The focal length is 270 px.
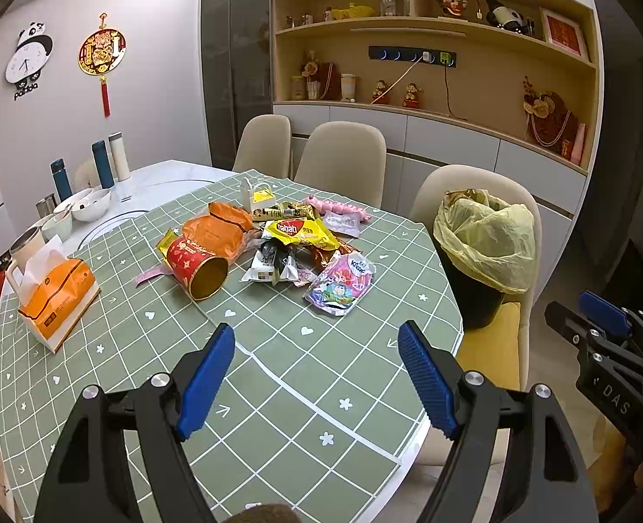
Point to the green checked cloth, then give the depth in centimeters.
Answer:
(274, 386), 25.7 centimeters

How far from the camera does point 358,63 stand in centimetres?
119.6

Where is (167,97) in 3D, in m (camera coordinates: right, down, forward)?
(-1.183, -1.274, 1.488)

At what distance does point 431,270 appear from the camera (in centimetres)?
41.6

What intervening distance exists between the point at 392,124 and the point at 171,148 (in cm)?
170.3

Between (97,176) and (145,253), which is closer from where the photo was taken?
(145,253)

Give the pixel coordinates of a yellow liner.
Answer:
[483, 243]

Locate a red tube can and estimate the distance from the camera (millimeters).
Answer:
[195,266], 318 millimeters

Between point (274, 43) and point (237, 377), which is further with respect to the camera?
point (274, 43)

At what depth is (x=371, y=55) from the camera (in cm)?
112.5

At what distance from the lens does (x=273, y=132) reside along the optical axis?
1.347m

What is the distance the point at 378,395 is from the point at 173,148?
2224 mm

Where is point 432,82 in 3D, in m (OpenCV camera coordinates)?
(0.576, -0.913, 1.039)

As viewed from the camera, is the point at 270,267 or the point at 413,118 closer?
the point at 270,267

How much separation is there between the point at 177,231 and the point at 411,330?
0.540m

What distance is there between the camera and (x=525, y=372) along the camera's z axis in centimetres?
49.8

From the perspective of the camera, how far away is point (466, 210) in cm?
44.4

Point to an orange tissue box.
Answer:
(55, 296)

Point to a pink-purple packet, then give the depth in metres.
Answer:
(342, 282), 0.377 metres

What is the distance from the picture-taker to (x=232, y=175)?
0.795 metres

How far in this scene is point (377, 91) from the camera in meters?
1.197

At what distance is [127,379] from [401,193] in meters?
1.239

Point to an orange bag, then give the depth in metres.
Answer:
[216, 231], 0.444 metres
